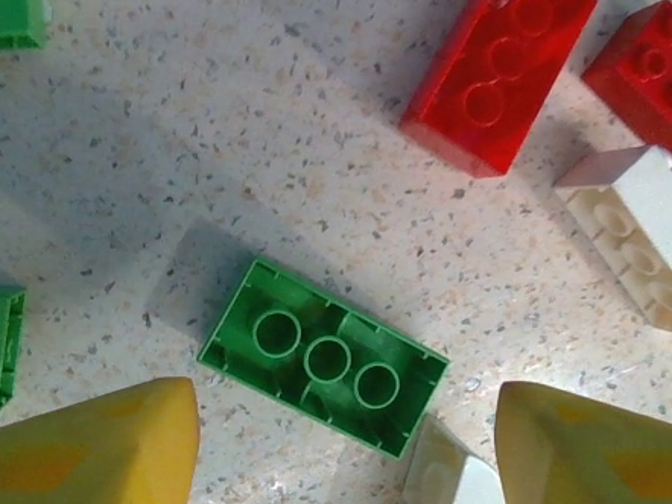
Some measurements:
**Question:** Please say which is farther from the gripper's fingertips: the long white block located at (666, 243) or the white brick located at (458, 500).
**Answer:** The long white block.

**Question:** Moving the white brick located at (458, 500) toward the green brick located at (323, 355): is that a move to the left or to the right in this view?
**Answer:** Left.

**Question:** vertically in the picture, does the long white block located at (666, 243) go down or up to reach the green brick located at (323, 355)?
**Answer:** Down.

